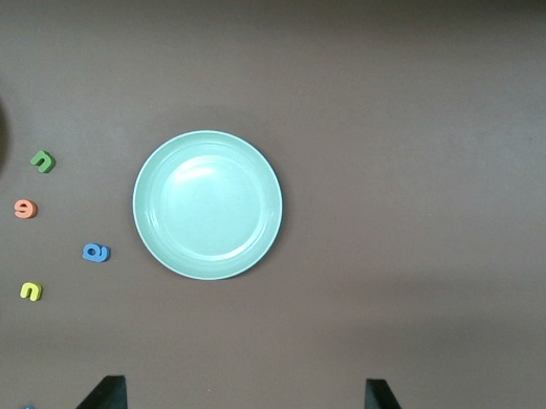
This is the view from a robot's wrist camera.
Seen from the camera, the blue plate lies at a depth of 56 centimeters.
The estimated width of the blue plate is 20 centimeters.
